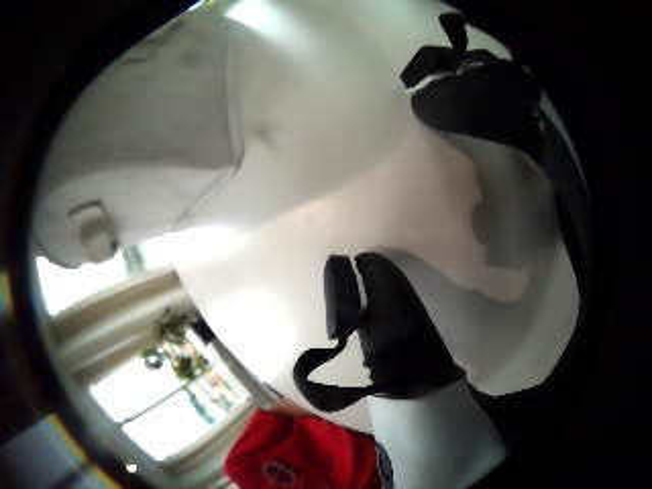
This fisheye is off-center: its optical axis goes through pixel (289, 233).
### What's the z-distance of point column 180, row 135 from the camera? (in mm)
46 millimeters

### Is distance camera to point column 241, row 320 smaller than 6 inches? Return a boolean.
True

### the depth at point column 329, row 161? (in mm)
56 millimeters

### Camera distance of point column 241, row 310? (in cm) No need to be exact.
12 centimeters

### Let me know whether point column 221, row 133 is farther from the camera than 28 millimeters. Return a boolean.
True

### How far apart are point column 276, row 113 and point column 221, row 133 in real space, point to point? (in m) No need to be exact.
0.03 meters

